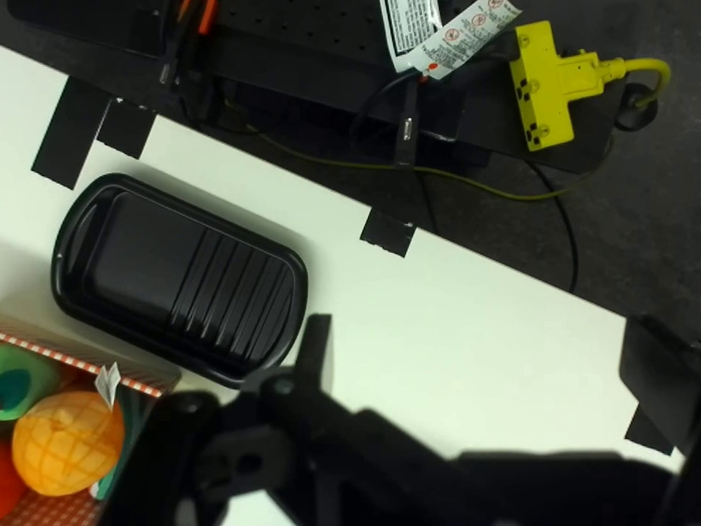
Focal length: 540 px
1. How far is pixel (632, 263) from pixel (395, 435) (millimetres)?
1381
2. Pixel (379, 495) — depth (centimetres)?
8.1
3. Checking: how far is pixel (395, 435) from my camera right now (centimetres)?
9.2
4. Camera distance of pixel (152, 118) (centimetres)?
55.8
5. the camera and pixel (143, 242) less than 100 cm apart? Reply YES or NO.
YES
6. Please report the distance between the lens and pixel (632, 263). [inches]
50.8
